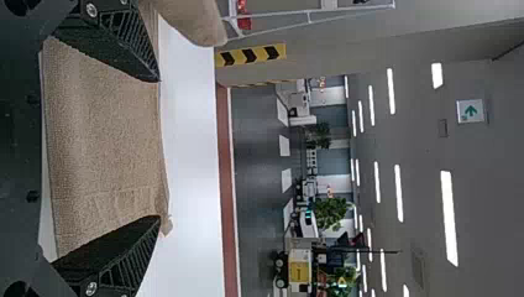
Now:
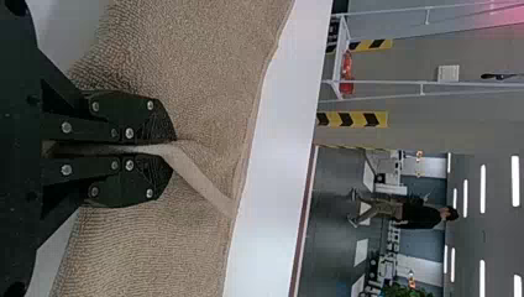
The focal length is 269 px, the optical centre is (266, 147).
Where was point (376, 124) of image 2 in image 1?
[277, 56]
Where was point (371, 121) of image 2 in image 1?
[272, 54]
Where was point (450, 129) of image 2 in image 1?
[336, 51]
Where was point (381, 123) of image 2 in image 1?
[281, 54]
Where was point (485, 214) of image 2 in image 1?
[375, 126]
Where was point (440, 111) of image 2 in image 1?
[326, 37]
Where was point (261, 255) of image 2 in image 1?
[189, 140]
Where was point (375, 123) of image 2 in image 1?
[275, 55]
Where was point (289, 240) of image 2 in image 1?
[210, 133]
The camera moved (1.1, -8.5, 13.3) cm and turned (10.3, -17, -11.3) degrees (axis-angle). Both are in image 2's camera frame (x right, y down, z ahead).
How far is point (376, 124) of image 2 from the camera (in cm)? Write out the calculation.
Match in image 1: (277, 56)
Lens distortion: small
With the camera's turn undone = (277, 56) rotated by (-10.3, 17, 11.3) degrees = (372, 115)
Disparity in y = 115 − 124 = -9 px, too small to triangulate
Estimated depth ≈ 199.9 cm
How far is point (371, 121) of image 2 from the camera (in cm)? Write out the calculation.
Match in image 1: (272, 54)
Lens distortion: small
With the camera's turn undone = (272, 54) rotated by (-10.3, 17, 11.3) degrees = (367, 113)
Disparity in y = 113 − 121 = -8 px, too small to triangulate
Estimated depth ≈ 201.3 cm
